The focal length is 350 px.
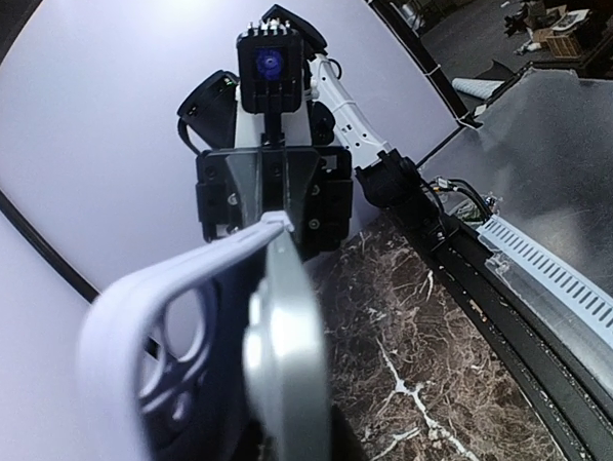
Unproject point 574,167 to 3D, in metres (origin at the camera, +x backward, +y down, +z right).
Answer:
(-0.397, -0.089, 0.384)

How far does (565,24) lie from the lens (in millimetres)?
2031

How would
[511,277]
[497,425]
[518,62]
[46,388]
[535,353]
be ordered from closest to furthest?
[497,425]
[535,353]
[511,277]
[46,388]
[518,62]

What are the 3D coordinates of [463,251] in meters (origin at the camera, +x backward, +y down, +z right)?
(-0.470, 0.029, 0.225)

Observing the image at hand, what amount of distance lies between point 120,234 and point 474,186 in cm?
79.8

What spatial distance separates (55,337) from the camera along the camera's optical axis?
664 mm

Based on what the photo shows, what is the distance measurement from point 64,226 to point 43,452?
22.34 inches

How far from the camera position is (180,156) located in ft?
2.426

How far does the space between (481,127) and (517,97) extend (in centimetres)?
12.1

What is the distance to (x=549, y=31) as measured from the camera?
2182 millimetres

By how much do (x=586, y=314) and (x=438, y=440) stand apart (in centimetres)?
19.2

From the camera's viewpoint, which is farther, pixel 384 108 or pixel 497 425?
pixel 384 108

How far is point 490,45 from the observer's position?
3317 mm

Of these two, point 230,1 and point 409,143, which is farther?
point 409,143

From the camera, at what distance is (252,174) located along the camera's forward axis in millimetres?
186

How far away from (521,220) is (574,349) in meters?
0.215

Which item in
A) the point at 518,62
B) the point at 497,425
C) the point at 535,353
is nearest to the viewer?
the point at 497,425

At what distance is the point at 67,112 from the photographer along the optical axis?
671 millimetres

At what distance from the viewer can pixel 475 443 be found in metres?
0.259

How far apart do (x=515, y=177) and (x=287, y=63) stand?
18.29 inches

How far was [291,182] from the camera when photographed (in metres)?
0.184

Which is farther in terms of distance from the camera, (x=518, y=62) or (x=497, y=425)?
(x=518, y=62)

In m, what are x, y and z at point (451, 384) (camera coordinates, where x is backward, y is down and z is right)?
(-0.330, 0.163, 0.156)
